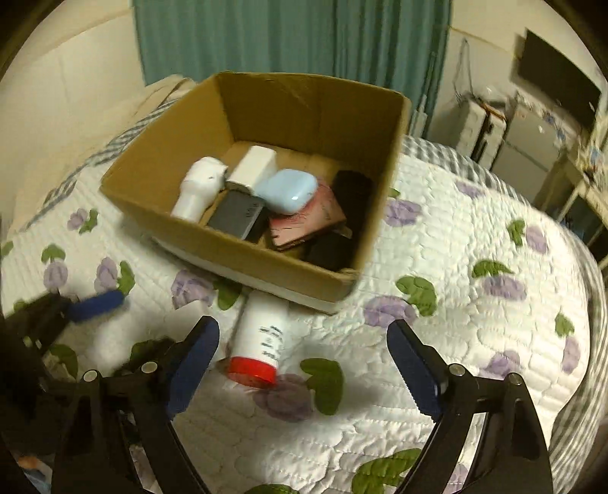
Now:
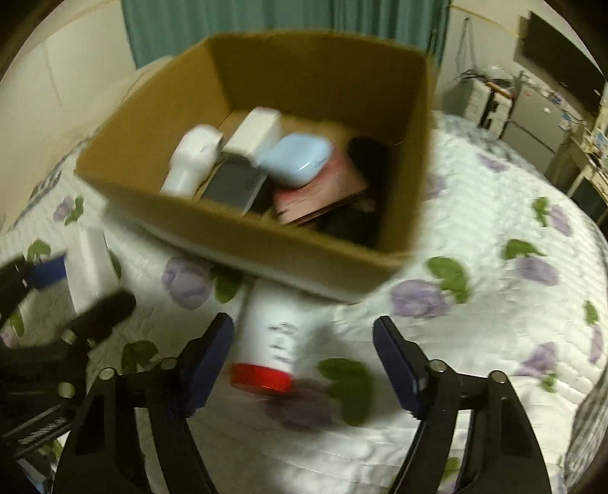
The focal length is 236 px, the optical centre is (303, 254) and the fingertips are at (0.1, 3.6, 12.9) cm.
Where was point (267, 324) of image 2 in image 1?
[260, 326]
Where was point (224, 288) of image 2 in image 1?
[225, 298]
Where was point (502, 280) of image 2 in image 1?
[469, 296]
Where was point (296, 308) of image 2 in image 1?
[285, 316]
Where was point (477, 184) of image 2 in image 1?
[454, 210]
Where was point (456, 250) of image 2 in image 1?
[428, 270]
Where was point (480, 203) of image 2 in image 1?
[455, 227]
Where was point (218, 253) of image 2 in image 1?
[220, 268]
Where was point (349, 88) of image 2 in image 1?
[337, 126]
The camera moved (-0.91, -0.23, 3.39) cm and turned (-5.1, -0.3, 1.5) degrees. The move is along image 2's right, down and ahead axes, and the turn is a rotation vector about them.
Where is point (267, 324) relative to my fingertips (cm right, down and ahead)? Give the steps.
Same point in image 1: (260, 326)
Lens distortion: too large to triangulate
Estimated depth ≈ 13.3 cm
Right of the camera ≈ -2.1 cm
Down from the camera ≈ 4.1 cm
From the fingertips = (right, down, depth) − fingertips = (-2.1, 4.1, 13.3) − (0.1, 3.6, 12.9) = (-2.2, 0.5, 0.4) cm
Between the fingers? maybe
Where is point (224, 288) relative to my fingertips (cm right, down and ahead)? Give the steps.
Same point in image 1: (225, 298)
Lens distortion: too large to triangulate
Estimated depth ≈ 17.0 cm
Right of the camera ≈ -6.0 cm
Down from the camera ≈ 2.6 cm
From the fingertips = (right, down, depth) − fingertips = (-6.0, 2.6, 17.0) − (0.1, 3.6, 12.9) = (-6.1, -1.0, 4.1) cm
Between the fingers? no
